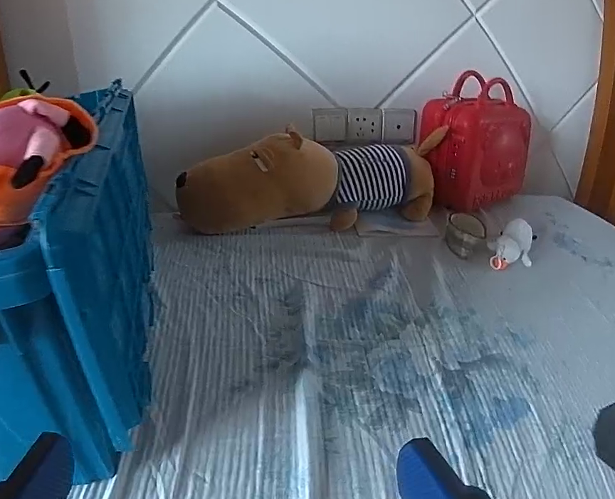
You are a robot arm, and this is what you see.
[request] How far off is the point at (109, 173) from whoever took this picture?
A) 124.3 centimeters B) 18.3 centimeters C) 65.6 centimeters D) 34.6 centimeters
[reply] D) 34.6 centimeters
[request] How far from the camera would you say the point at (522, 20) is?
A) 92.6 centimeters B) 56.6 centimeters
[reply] A) 92.6 centimeters
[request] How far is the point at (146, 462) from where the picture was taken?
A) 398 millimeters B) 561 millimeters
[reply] A) 398 millimeters
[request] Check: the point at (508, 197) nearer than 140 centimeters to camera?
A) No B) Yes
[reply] B) Yes
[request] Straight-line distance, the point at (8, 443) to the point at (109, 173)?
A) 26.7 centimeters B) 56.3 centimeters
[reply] A) 26.7 centimeters
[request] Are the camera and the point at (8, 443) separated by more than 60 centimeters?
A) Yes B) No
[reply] B) No
